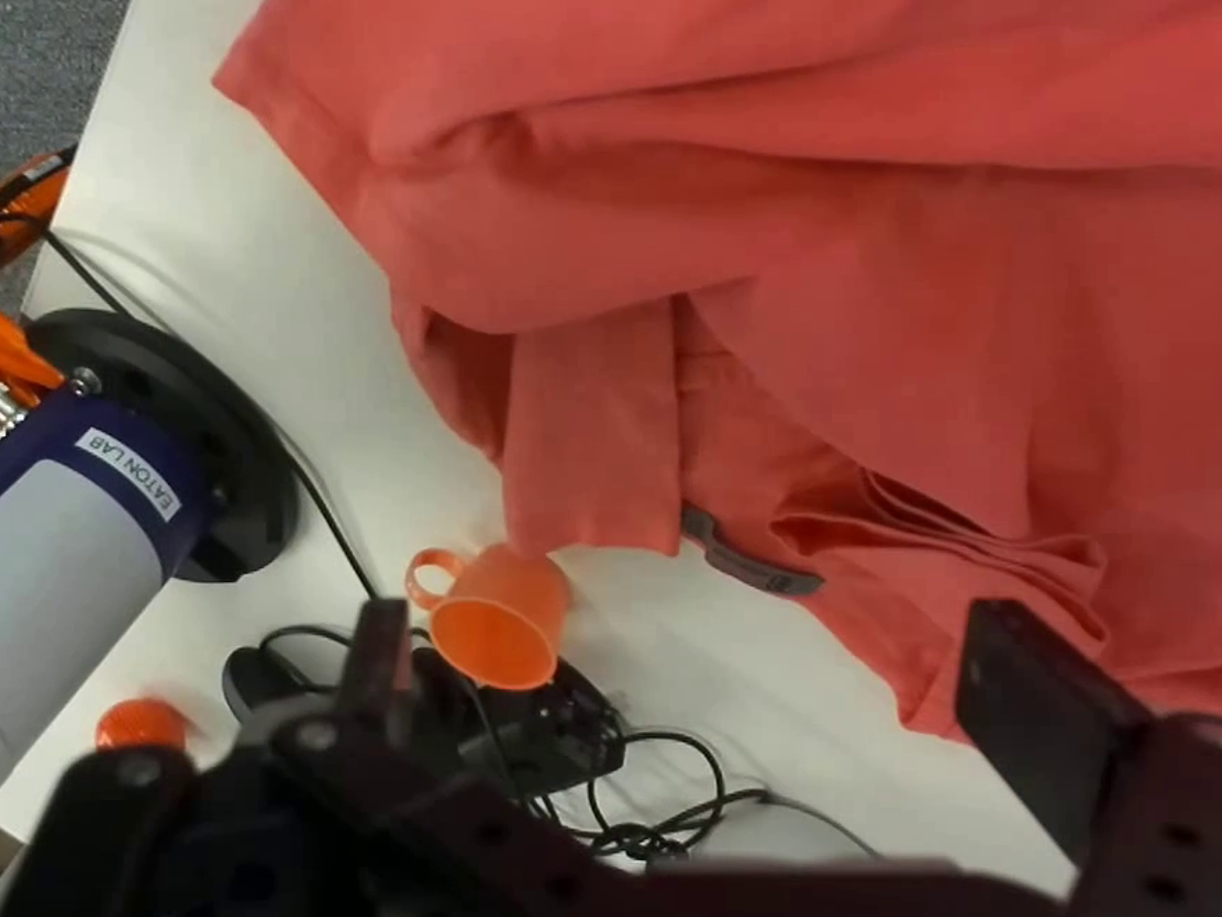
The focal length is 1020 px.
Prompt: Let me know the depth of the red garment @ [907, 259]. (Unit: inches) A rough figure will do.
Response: About 11 in

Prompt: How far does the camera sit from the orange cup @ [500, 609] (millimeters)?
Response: About 432 mm

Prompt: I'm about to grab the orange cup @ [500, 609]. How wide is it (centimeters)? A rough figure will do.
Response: About 7 cm

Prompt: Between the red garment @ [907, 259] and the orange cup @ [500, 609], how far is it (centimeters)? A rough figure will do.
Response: About 22 cm

